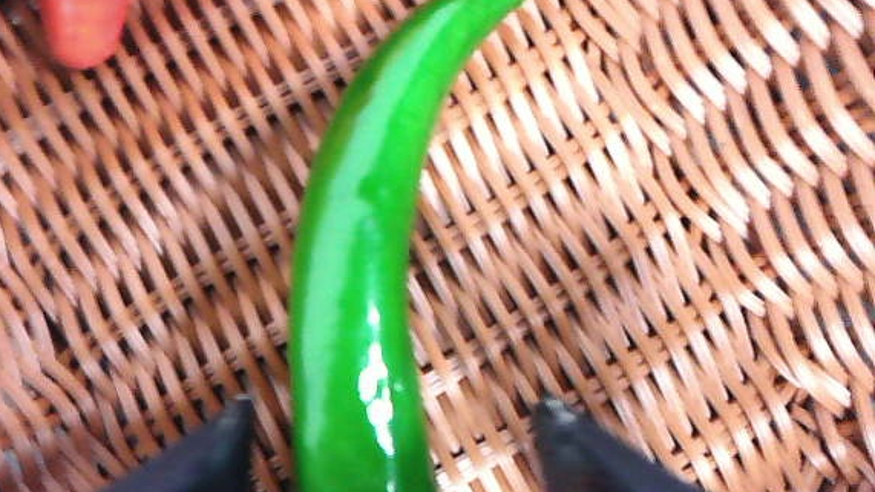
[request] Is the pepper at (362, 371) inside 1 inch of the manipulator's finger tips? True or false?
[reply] true
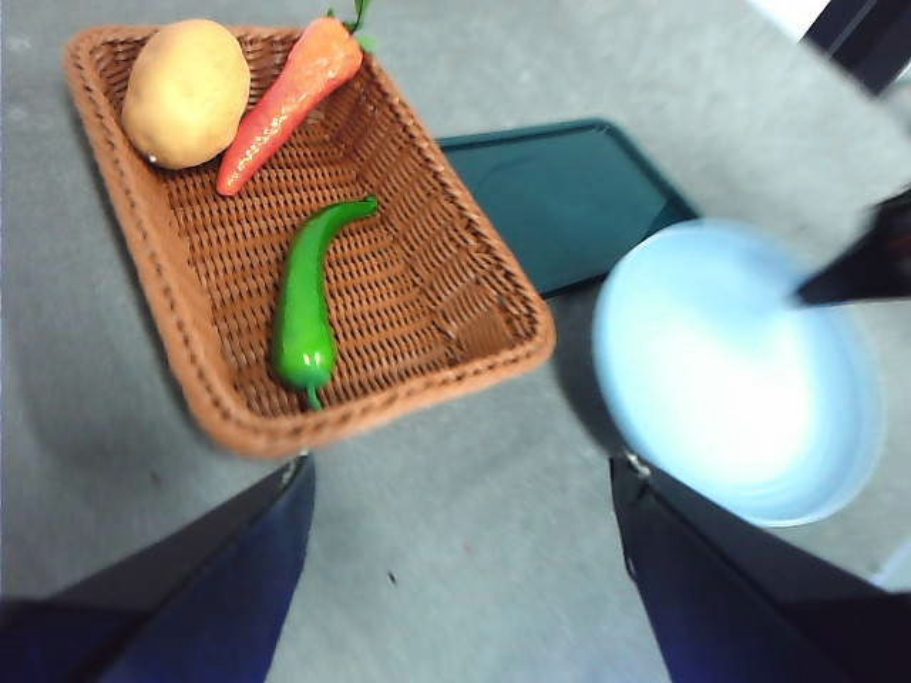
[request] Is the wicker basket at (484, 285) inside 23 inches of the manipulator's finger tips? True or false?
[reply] true
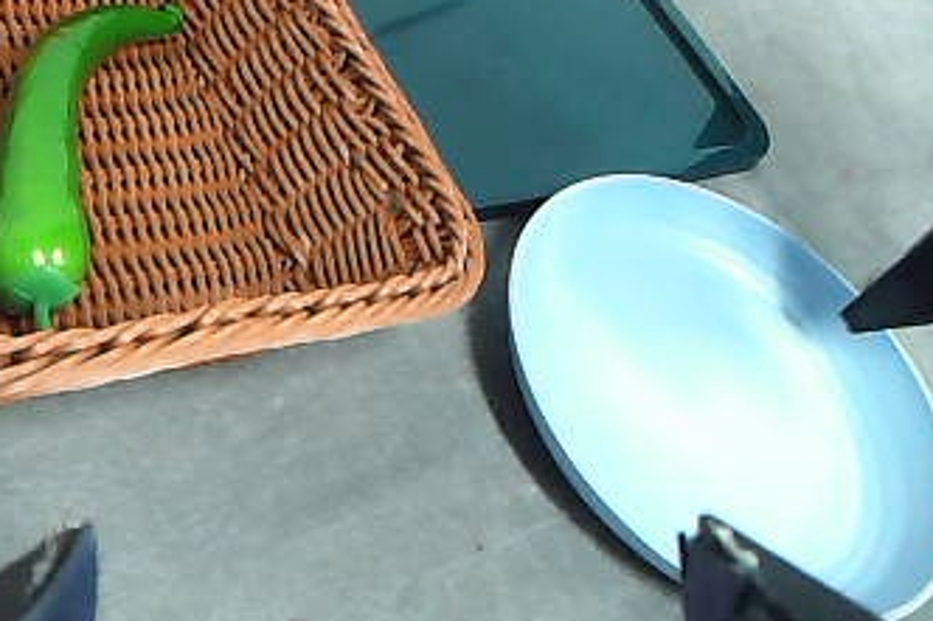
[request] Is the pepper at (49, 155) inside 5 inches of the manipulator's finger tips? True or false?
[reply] false
